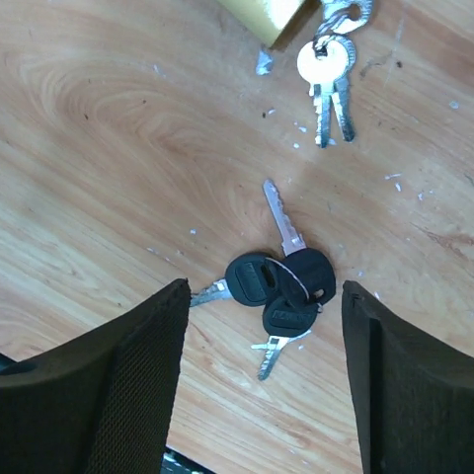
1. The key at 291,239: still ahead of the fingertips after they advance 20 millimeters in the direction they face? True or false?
True.
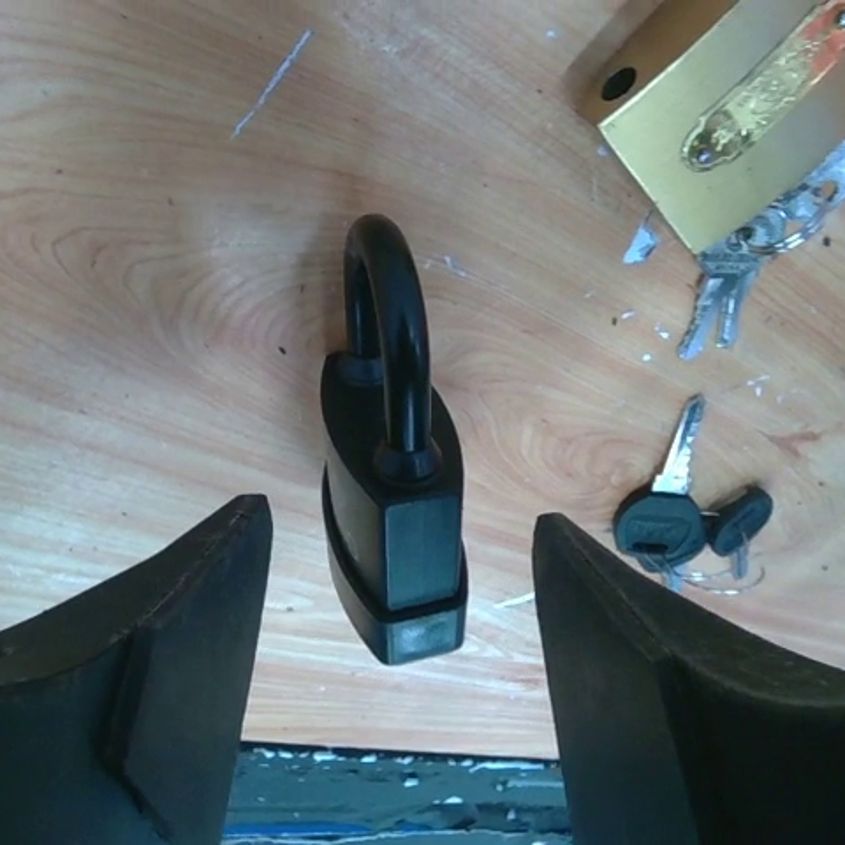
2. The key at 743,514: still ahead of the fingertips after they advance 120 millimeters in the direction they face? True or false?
False.
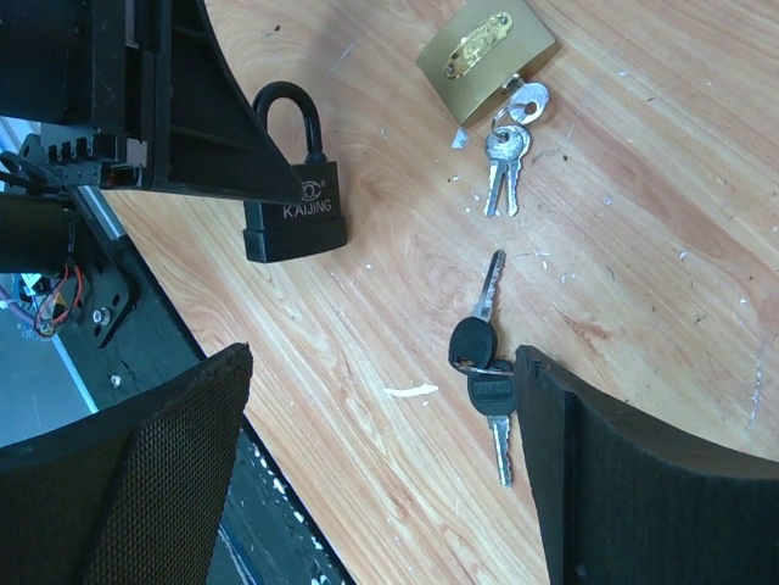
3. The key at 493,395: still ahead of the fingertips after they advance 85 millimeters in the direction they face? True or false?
False.
